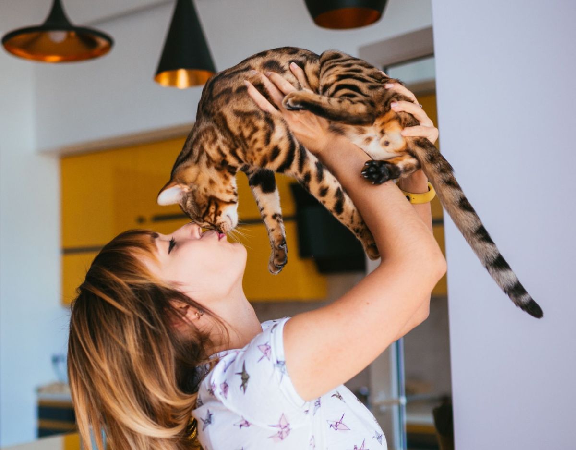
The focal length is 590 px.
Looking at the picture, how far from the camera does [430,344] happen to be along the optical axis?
2.56m

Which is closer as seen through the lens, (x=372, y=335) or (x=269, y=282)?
(x=372, y=335)

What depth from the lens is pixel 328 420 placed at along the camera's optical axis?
883 mm

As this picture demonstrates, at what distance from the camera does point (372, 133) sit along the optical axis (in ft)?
3.82

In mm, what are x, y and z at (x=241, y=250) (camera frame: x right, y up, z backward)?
(-80, -44, -1022)

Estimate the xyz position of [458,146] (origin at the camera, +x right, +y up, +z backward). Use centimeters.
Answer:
(40, 19, -140)

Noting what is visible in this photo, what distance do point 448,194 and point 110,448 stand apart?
0.73m

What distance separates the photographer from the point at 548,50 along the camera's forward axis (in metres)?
1.27

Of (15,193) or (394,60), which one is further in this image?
(15,193)

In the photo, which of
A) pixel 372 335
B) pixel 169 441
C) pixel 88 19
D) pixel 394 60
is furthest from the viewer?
pixel 88 19

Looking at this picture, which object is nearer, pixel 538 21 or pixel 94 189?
pixel 538 21

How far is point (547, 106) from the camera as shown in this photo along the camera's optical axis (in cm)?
127

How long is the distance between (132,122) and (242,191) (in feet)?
3.15

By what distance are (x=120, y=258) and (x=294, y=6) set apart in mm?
2292

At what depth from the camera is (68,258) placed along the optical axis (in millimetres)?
4180

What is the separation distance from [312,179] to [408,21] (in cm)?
180

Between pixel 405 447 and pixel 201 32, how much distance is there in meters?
1.79

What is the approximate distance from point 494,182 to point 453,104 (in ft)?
0.71

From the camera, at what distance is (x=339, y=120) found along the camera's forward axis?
3.57 ft

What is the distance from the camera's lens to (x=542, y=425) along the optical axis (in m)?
1.27

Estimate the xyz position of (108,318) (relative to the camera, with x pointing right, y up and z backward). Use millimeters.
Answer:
(-279, -145, -919)

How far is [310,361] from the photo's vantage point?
763 millimetres

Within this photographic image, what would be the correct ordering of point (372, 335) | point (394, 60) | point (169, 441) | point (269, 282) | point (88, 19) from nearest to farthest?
point (372, 335) < point (169, 441) < point (394, 60) < point (269, 282) < point (88, 19)
